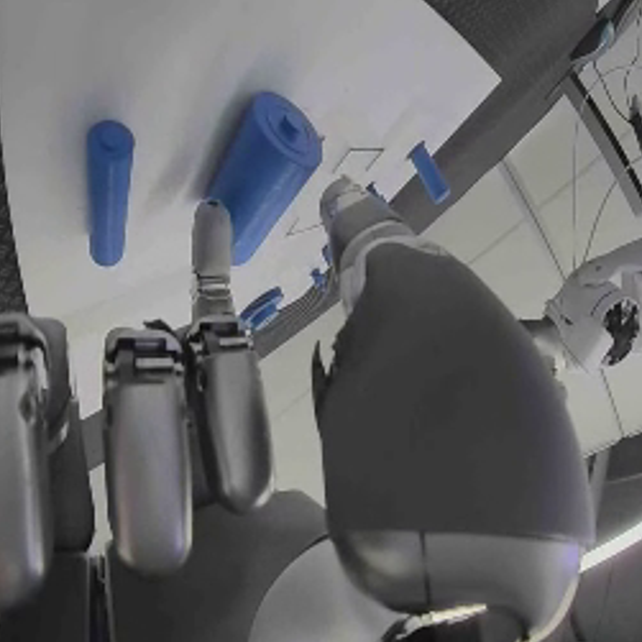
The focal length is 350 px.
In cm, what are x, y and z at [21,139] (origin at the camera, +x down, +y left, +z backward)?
(-4.0, 8.2, -6.6)

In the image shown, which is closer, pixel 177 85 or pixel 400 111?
pixel 177 85

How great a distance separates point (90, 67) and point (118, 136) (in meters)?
0.019

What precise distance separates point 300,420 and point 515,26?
1553 mm

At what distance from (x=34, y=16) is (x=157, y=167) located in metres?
0.072

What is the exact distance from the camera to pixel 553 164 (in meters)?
1.114

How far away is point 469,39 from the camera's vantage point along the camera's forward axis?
19.8 centimetres

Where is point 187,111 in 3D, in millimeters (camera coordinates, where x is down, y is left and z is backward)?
(-60, 46, -107)

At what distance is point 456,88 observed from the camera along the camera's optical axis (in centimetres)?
24.5

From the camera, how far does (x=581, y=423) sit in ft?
4.128

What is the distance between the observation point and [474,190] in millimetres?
1344

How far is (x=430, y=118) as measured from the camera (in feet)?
0.849

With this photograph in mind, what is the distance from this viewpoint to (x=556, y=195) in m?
1.145

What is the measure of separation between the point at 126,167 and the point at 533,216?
1493 mm

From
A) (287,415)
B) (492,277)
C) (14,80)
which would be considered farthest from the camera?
(287,415)

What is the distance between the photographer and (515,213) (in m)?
1.269

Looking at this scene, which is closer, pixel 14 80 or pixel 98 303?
pixel 14 80
